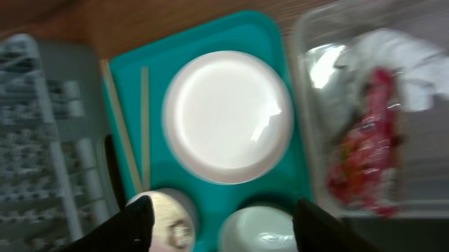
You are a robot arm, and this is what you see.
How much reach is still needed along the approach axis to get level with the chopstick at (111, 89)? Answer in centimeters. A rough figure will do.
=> 31 centimetres or so.
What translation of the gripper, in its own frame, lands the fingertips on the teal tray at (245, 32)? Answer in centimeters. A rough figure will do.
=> The TCP reaches the teal tray at (245, 32) after a tool-frame translation of 3 centimetres right, 6 centimetres up and 26 centimetres forward.
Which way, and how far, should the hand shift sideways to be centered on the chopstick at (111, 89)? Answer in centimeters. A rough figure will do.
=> 19 centimetres left to line up with the chopstick at (111, 89).
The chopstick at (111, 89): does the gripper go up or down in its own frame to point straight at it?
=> In the end effector's frame, the vertical direction toward the chopstick at (111, 89) is down.
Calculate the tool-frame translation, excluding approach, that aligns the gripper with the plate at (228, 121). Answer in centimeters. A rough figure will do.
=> The in-plane displacement from the gripper axis to the plate at (228, 121) amounts to 1 centimetre right and 6 centimetres down.
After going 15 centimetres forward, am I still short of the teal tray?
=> Yes
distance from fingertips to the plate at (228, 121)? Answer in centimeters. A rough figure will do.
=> 24 centimetres in a straight line.
